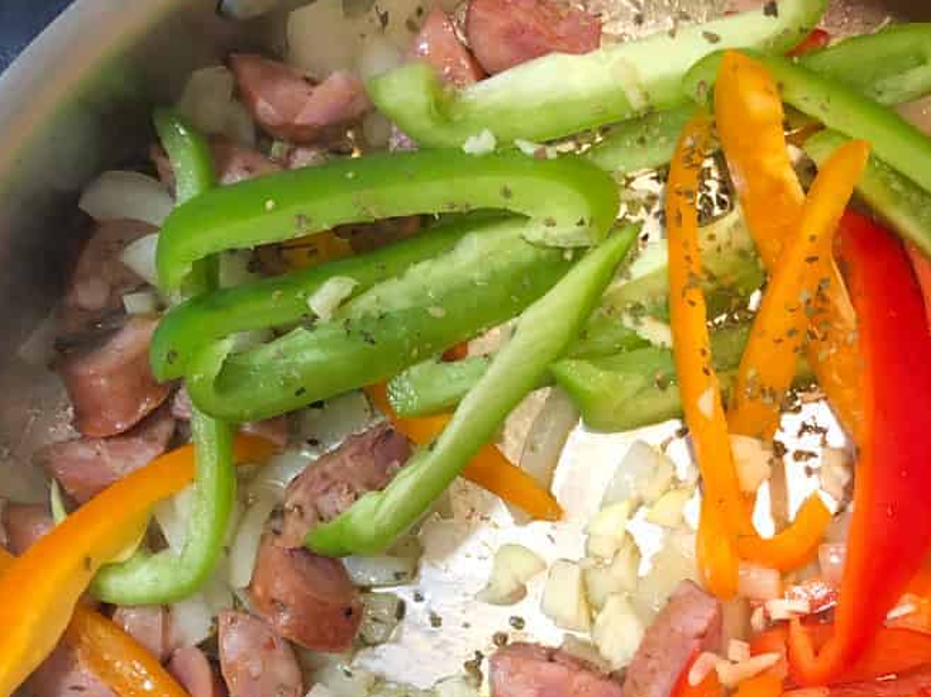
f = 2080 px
From the orange bell pepper strip at (705, 397), how far is the green bell pepper strip at (207, 431)? Measure in meters. Return JSON.
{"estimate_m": 0.094}
Measure the orange bell pepper strip at (705, 397) for me, longest side. Measure in meters. Return JSON.
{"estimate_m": 0.090}
